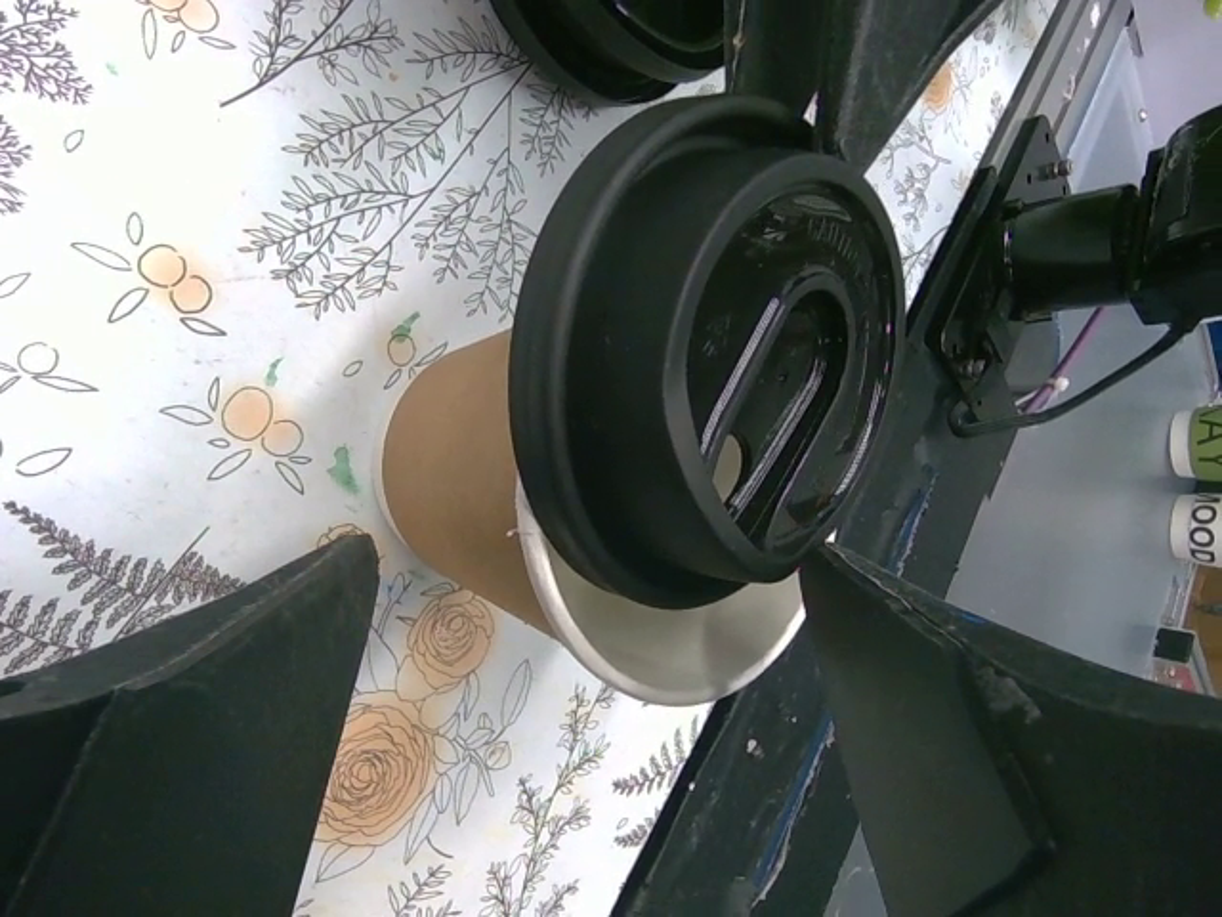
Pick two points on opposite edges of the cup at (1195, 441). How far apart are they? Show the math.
Actual size ≈ 6.3 cm
Edge pixels: (1195, 409), (1195, 478)
Size in the image = 478 - 409 = 69 px
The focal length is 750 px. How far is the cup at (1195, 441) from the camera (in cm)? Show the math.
Distance = focal length · actual size / size in the image = 750 · 6.3 / 69 = 68.5 cm
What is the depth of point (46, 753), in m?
0.062
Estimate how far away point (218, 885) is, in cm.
9.0
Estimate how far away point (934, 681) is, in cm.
9.3
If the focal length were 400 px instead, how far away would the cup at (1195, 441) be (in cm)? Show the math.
Distance = focal length · actual size / size in the image = 400 · 6.3 / 69 = 36.5 cm
